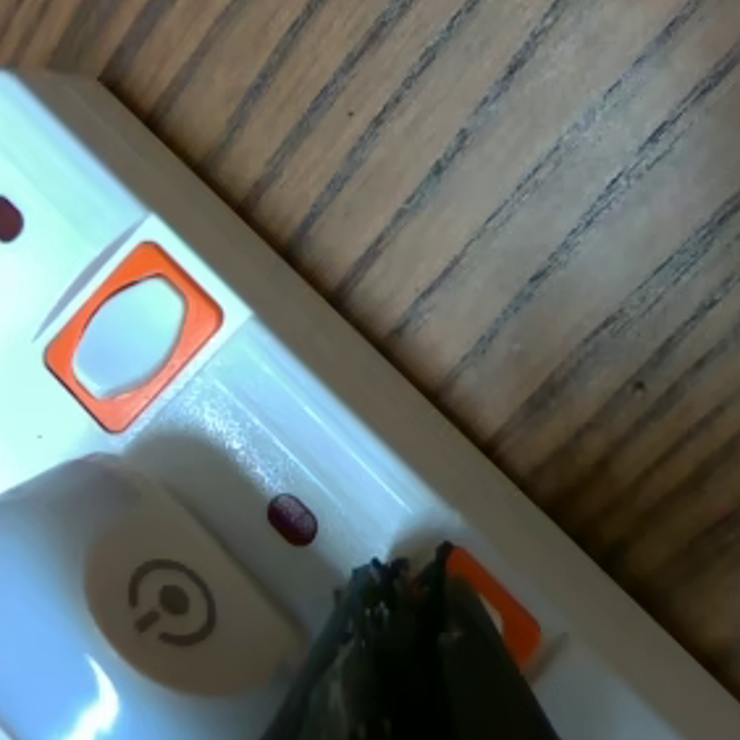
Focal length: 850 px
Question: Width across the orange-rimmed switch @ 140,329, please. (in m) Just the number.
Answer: 0.015

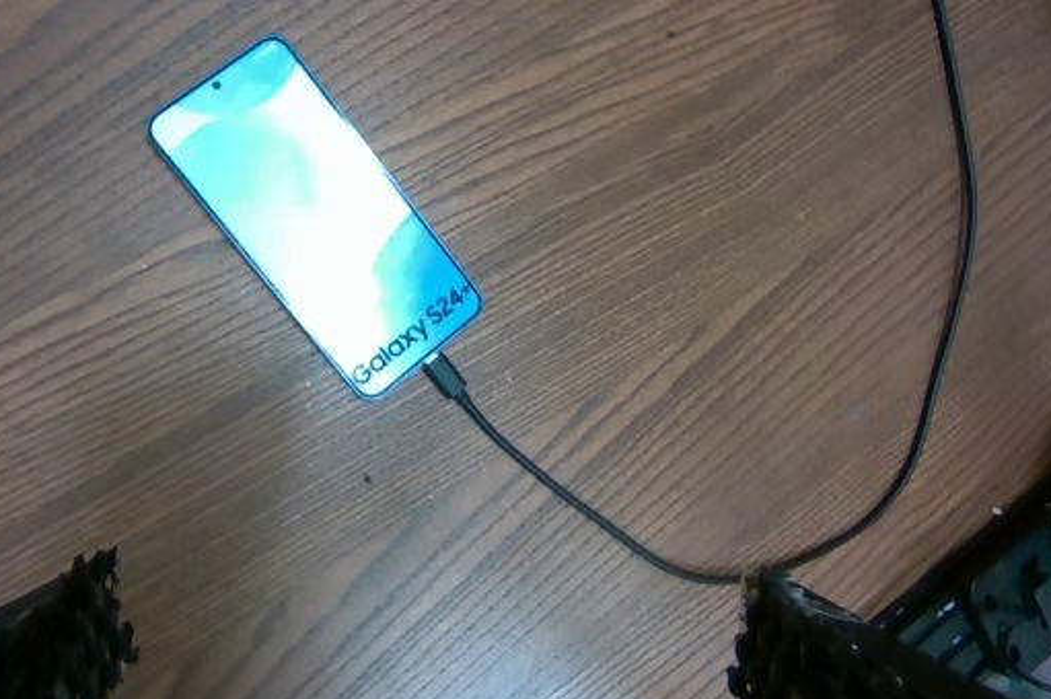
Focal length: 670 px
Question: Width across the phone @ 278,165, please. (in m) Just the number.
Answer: 0.076

